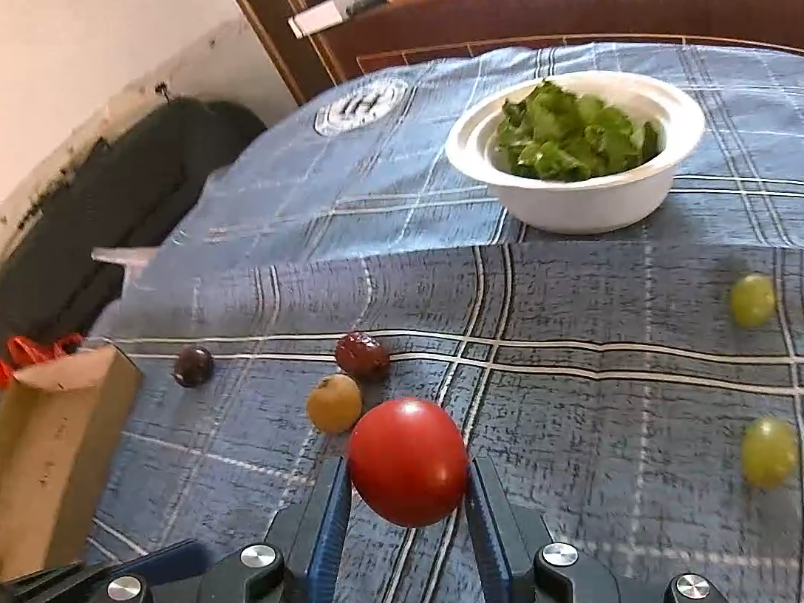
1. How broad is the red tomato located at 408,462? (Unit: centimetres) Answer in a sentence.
The width of the red tomato located at 408,462 is 3.1cm.
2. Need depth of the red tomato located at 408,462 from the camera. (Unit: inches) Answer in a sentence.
The red tomato located at 408,462 sits 4.2in from the camera.
